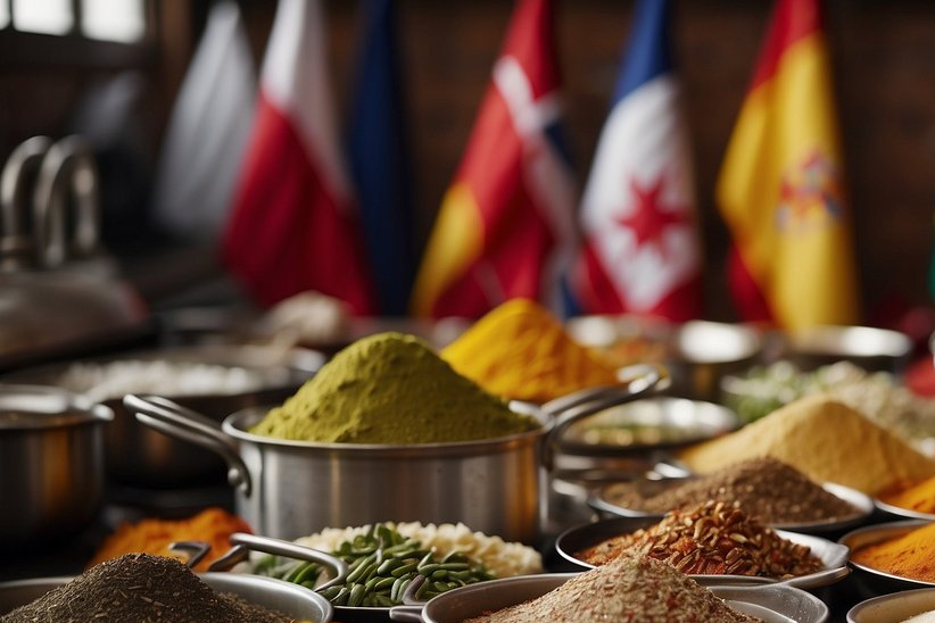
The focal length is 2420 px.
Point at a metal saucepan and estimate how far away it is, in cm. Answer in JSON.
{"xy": [394, 473], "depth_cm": 138.4}
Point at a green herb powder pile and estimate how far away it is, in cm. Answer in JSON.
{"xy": [390, 399], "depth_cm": 143.6}
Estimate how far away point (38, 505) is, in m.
1.490
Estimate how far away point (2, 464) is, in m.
1.479
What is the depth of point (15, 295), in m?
1.899
